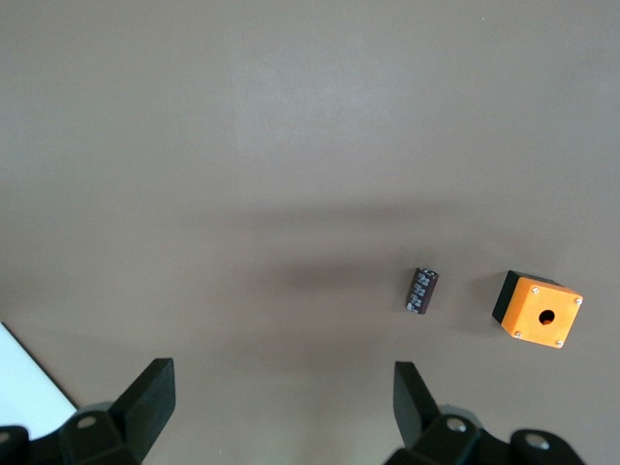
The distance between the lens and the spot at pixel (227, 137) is 0.516 metres.
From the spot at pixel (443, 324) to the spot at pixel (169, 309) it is 0.421 metres.
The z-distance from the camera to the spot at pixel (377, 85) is 0.496 metres.
